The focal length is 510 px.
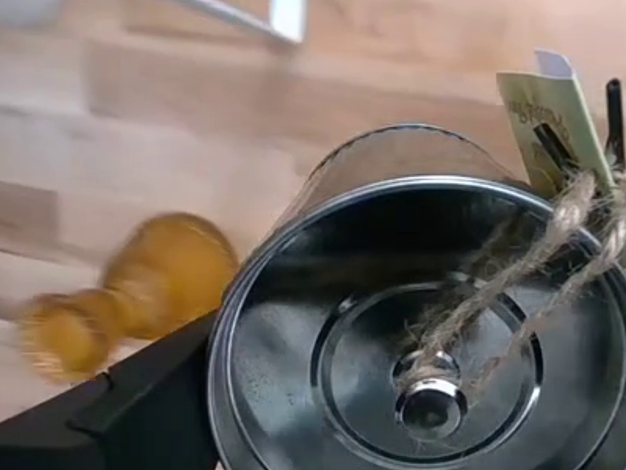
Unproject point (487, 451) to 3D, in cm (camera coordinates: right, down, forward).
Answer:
(3.2, 4.0, 9.0)

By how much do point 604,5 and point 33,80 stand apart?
30.1 centimetres

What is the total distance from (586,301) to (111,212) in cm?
28.3

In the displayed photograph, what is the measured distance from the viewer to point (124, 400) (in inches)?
2.71

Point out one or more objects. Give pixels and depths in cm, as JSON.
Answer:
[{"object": "silvery tin holder", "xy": [359, 441], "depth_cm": 9.2}, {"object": "twine-tied paper tag", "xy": [561, 112], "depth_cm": 8.0}]

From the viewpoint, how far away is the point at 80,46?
0.960 feet

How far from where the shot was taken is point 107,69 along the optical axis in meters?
0.292

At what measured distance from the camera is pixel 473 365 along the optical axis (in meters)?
0.083

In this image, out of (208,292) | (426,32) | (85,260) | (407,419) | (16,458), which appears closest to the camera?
(16,458)

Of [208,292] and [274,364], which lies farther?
[208,292]

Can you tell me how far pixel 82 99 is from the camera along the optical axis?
0.985 ft

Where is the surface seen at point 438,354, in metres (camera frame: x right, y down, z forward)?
(0.021, 0.019, 0.081)

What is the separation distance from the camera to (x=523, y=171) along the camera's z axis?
236 millimetres

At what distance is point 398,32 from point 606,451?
21.0 cm

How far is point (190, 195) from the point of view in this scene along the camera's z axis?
0.295 metres

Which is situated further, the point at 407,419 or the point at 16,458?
the point at 407,419

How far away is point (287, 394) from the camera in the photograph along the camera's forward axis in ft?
0.302

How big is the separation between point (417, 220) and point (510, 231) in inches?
0.59
